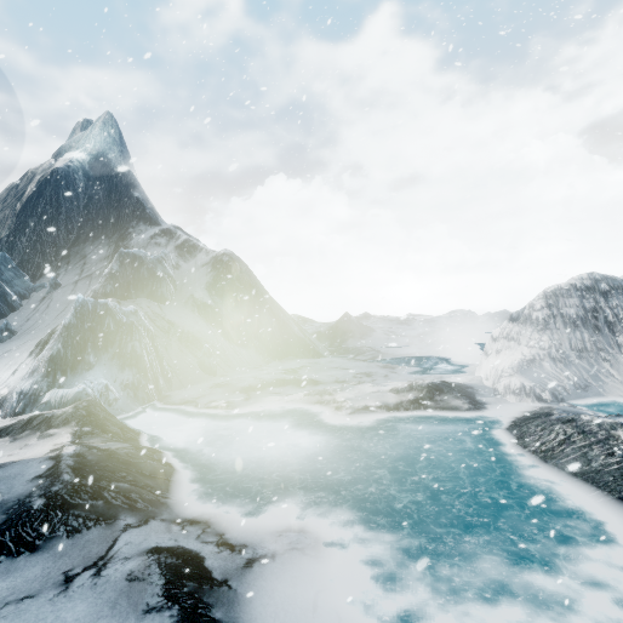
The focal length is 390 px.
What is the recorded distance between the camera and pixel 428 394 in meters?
16.4

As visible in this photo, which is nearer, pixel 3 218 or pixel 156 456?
pixel 156 456

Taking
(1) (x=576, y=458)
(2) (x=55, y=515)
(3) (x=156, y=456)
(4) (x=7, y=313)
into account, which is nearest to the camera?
(2) (x=55, y=515)

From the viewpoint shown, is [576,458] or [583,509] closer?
[583,509]

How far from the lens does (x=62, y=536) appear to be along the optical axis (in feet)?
22.5

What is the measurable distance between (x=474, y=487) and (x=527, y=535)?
6.42 ft

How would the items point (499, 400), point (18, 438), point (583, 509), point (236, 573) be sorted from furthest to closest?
point (499, 400) → point (18, 438) → point (583, 509) → point (236, 573)

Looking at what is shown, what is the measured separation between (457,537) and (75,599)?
20.8 feet

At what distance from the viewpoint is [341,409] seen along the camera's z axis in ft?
52.6

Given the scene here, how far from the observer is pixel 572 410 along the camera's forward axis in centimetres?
1401

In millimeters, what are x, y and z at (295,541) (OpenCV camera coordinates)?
(-316, 4087, 6911)

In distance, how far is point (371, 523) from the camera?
7.85 metres

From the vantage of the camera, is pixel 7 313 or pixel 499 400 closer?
pixel 499 400

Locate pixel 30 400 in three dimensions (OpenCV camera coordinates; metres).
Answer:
(-13.37, 4.24, 17.68)

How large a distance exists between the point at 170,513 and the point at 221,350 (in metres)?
20.0

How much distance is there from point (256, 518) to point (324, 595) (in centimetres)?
262

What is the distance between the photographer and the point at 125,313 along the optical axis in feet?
80.0

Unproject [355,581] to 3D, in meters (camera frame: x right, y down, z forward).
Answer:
(0.66, 4.19, 6.09)

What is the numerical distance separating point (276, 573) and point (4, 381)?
21.4 metres

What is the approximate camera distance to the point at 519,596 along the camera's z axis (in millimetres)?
5817

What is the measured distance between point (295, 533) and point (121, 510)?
355cm

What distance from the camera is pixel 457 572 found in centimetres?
638

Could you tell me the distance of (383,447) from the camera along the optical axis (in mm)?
12192
